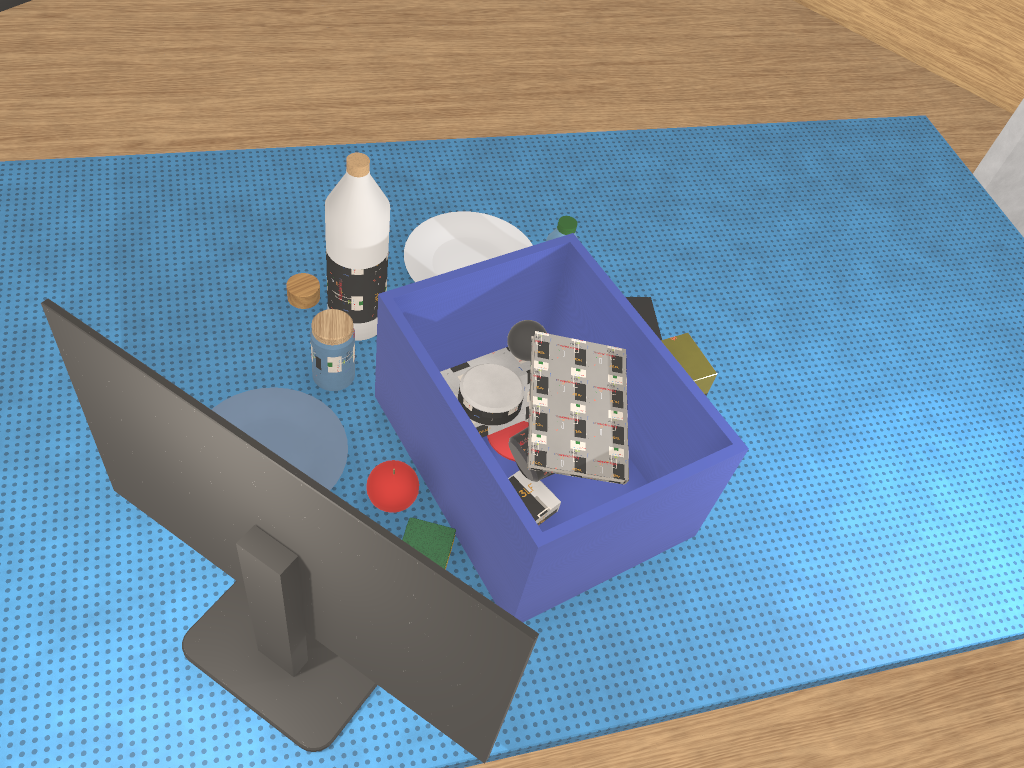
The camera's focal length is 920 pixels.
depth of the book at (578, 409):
1.15m
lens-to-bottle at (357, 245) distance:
1.25m
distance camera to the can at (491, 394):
1.19m
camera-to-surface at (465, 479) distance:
1.12m
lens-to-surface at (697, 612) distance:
1.21m
